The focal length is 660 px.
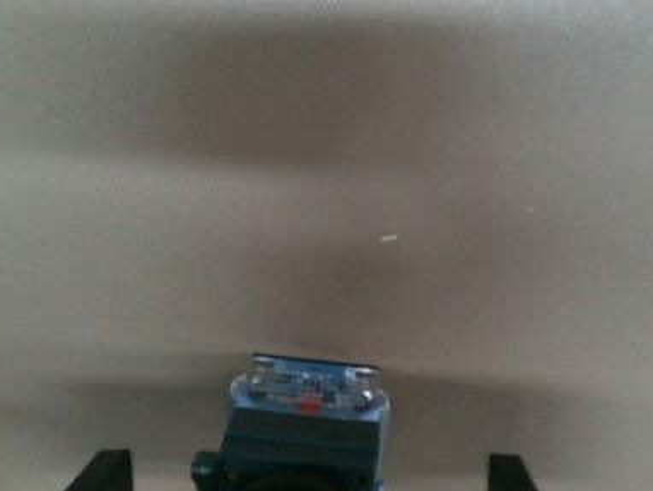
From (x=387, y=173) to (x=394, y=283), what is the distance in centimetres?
2.7

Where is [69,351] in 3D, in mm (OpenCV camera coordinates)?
(-65, 27, 170)

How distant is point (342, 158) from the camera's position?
15.1 centimetres

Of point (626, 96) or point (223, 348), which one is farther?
point (223, 348)

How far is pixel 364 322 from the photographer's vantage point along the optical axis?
16.4cm

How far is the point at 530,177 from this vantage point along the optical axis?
0.150 metres

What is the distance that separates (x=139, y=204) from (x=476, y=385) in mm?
94

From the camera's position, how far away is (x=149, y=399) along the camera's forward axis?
17.4 centimetres

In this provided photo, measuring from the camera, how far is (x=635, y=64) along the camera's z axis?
0.462ft

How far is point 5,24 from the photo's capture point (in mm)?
146

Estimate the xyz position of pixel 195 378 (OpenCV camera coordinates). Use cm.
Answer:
(-3.3, 3.4, 17.1)

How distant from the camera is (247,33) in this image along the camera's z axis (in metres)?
0.144

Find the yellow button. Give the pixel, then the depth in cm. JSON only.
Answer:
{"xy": [303, 461], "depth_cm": 13.2}

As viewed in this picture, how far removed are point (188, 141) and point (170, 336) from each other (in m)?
0.050

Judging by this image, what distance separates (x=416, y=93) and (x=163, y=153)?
0.059 metres

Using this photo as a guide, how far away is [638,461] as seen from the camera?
0.172m

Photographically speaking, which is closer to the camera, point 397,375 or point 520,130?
point 520,130
